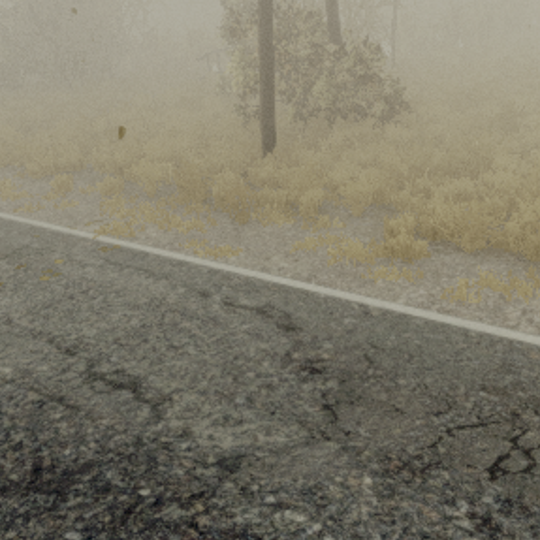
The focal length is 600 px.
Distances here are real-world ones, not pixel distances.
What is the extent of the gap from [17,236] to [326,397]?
6.44 metres

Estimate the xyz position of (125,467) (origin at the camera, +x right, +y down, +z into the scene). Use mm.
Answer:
(-1015, 1399, 4097)

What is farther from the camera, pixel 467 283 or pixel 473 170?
pixel 473 170

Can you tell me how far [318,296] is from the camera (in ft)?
21.1

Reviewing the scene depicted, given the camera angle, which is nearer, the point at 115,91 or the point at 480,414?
the point at 480,414

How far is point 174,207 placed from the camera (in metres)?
10.2

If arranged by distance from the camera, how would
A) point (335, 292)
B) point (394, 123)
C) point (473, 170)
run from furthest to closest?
point (394, 123) > point (473, 170) > point (335, 292)

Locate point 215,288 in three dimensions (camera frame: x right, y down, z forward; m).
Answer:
(-0.61, 0.25, 6.81)

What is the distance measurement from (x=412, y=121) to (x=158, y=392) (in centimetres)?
895

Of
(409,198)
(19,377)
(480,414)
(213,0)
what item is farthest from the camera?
(213,0)

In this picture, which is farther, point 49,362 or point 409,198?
point 409,198

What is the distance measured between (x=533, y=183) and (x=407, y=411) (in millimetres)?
4917

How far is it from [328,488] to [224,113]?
15.2m

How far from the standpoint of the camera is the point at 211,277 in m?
7.14

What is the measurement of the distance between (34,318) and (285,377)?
3.05m

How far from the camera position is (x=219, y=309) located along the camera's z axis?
628 cm

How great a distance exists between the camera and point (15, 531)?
12.0ft

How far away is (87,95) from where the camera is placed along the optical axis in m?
21.7

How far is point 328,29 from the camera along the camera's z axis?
13.5 m

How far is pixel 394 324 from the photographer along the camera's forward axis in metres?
5.69

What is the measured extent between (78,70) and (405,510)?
24.2m

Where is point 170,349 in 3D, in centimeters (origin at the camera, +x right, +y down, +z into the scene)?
(-93, 76, 558)

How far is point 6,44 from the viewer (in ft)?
83.3
